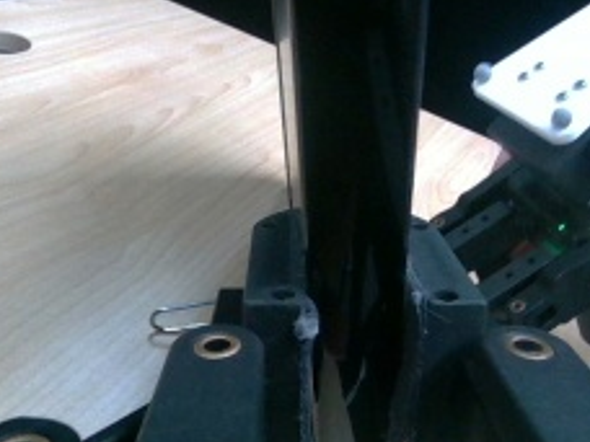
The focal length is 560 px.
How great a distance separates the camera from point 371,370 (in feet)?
0.27

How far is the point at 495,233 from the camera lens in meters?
0.24

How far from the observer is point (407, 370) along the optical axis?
0.08 m

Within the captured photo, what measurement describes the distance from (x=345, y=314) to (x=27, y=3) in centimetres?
59.9

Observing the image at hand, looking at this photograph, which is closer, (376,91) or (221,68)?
(376,91)

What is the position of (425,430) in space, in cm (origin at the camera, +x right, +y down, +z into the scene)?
(1.9, 3.1, 8.1)

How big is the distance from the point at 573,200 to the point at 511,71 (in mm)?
52

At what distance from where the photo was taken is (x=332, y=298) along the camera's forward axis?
0.259ft

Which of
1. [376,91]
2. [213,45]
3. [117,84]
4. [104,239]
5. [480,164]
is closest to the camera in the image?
[376,91]

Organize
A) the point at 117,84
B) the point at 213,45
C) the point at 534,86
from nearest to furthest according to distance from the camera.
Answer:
1. the point at 534,86
2. the point at 117,84
3. the point at 213,45

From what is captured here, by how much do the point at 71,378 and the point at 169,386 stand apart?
0.639ft

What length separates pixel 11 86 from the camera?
422 mm

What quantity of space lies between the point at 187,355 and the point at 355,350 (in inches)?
0.98

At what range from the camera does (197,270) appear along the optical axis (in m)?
0.31

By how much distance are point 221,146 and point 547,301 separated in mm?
276

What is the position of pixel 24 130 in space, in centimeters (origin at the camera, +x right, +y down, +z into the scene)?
(-18.3, -6.1, 37.7)

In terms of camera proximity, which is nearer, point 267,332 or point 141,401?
point 267,332

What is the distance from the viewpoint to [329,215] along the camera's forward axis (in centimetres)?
7.4

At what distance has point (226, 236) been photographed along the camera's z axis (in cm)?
33.8

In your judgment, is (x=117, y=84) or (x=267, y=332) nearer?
(x=267, y=332)

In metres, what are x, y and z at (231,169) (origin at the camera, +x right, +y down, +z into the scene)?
(-0.045, -0.037, 0.401)

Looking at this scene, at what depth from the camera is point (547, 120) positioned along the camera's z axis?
0.595 feet

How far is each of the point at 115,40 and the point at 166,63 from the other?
0.06m
